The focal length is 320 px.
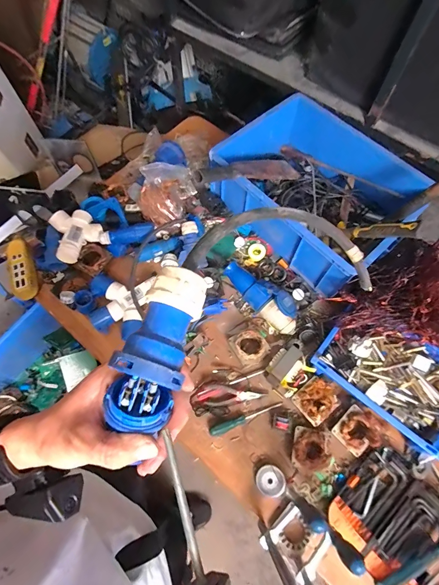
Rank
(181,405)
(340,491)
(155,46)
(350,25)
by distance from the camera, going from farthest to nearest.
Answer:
(155,46), (350,25), (340,491), (181,405)

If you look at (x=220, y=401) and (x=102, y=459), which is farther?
(x=220, y=401)

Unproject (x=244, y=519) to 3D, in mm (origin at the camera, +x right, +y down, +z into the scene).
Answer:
(99, 895, 1259)

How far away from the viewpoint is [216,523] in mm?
1266

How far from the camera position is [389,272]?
0.682m

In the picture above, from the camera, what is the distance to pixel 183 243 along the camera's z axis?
82.3cm

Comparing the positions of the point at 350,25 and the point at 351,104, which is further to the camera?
the point at 351,104

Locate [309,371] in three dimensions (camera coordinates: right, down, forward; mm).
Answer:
(209, 182, 737)

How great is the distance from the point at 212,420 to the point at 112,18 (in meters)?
2.316

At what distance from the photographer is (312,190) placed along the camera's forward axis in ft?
2.960

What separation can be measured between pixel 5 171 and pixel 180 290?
137.6 centimetres

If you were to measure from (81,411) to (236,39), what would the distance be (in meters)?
1.097

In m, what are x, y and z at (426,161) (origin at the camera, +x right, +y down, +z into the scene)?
(0.548, -0.347, 0.844)

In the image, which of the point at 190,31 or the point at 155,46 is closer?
the point at 190,31

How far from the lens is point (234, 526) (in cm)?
125.6

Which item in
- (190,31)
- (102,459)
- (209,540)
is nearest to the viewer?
(102,459)

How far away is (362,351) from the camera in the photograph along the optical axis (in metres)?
0.717

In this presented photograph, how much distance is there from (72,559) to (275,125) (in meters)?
0.988

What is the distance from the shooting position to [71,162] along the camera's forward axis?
134.3cm

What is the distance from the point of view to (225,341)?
81.5 centimetres

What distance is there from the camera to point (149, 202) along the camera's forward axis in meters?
0.835

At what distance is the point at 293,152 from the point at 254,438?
0.876 m

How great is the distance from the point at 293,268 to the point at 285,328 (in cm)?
17.2
